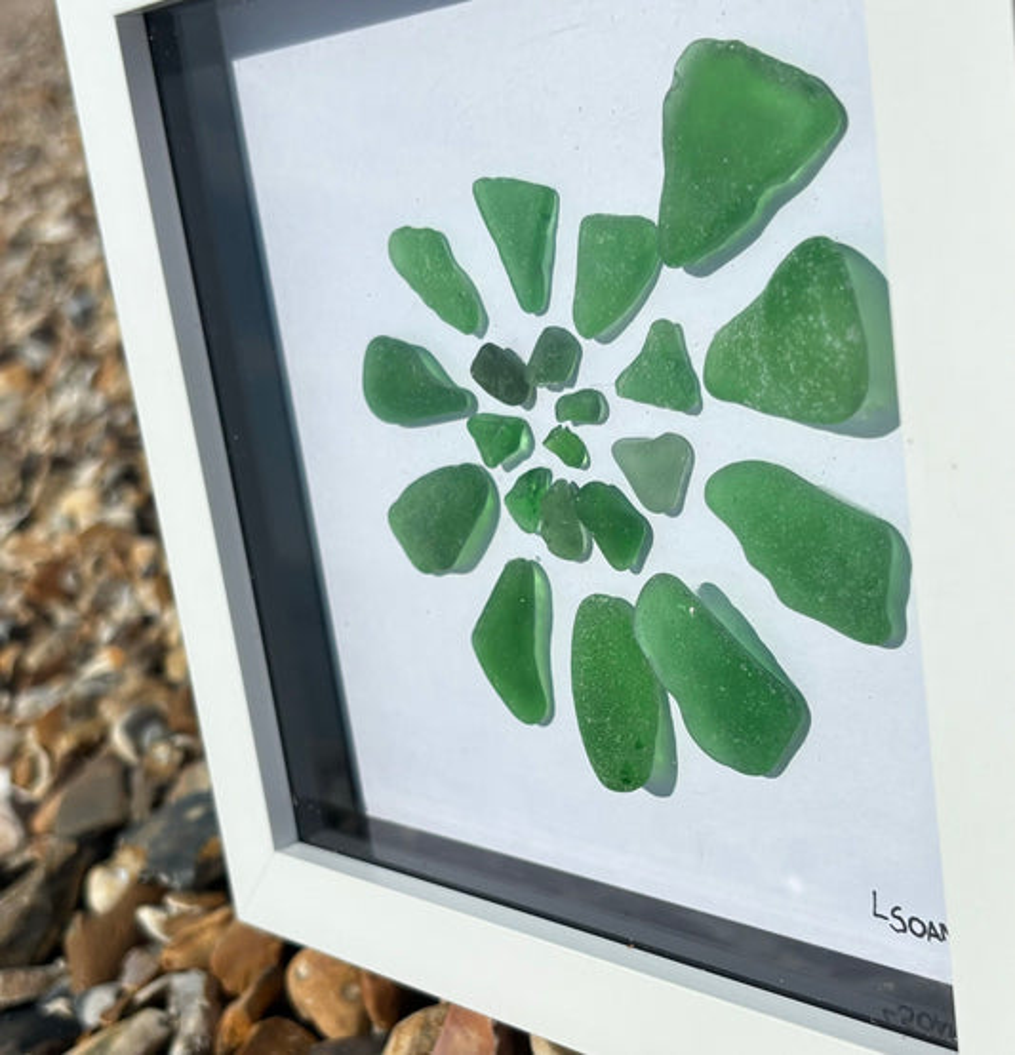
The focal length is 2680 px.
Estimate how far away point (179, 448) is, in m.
0.549
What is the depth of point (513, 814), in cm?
53.2
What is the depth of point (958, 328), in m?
0.415
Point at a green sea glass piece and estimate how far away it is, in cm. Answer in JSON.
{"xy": [736, 147], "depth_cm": 44.7}
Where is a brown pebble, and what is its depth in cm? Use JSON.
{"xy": [326, 995], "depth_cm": 58.0}
